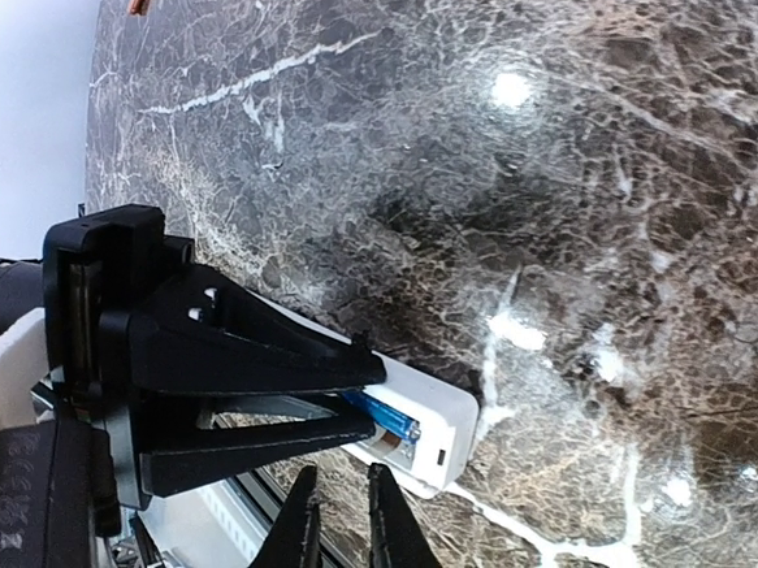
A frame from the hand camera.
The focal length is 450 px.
### Is the blue battery less than 9 centimeters away from the gripper tips or not? Answer yes or no.
yes

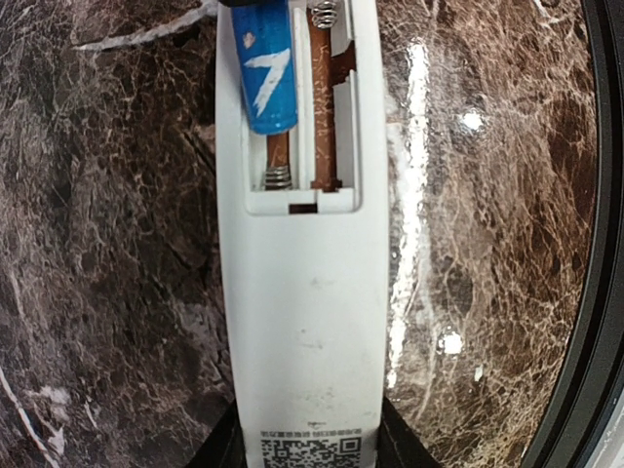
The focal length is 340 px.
### Is the blue battery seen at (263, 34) less than 23 centimeters away from the gripper tips or not? Answer yes or no.
yes

